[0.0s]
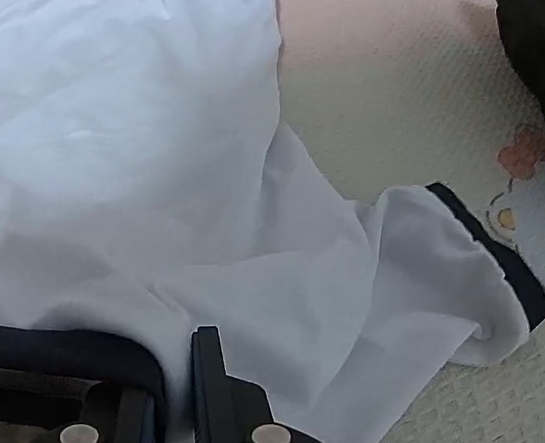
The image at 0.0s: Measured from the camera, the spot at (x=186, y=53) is 33 cm away.
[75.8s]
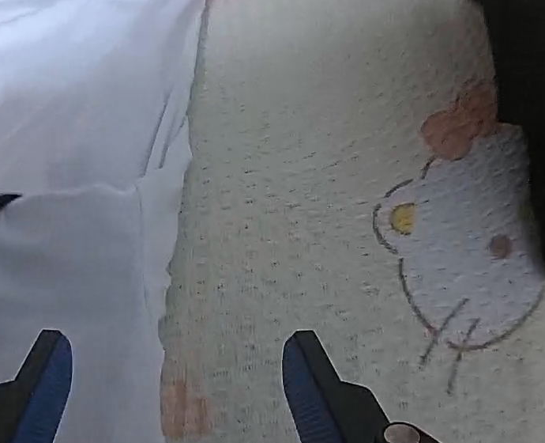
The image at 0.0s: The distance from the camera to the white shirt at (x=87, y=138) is 27 cm.
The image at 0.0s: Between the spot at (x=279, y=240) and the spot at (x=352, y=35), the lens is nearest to the spot at (x=279, y=240).
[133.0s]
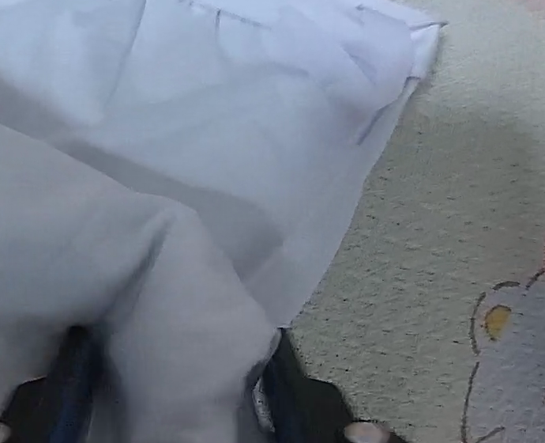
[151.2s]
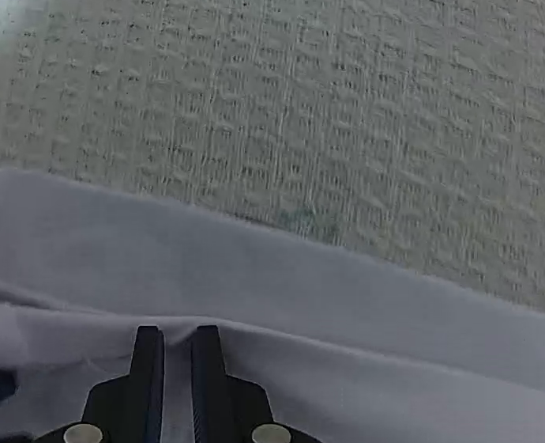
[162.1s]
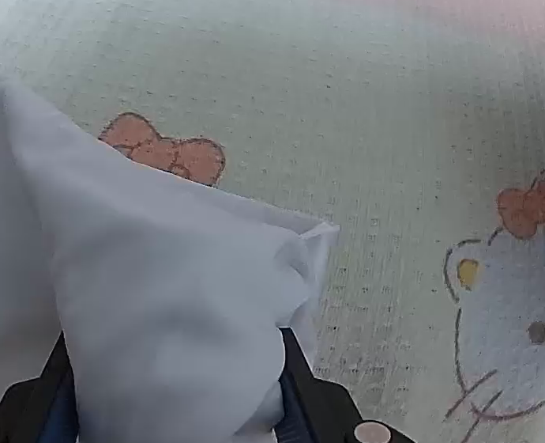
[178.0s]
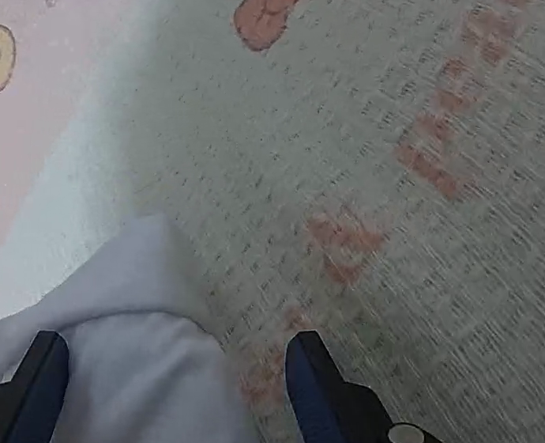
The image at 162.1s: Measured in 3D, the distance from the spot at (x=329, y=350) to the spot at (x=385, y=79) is 13 cm.
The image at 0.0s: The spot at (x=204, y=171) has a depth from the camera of 24 cm.
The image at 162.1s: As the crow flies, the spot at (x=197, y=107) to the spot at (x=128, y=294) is 12 cm.
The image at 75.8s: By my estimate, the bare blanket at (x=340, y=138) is 22 cm from the camera.
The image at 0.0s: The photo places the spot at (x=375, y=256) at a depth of 20 cm.
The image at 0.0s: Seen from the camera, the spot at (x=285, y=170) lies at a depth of 23 cm.
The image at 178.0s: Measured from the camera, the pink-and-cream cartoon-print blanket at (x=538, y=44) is 10 cm away.
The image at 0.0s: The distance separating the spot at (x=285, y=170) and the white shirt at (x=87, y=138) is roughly 12 cm.
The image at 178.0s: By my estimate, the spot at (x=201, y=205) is 18 cm from the camera.
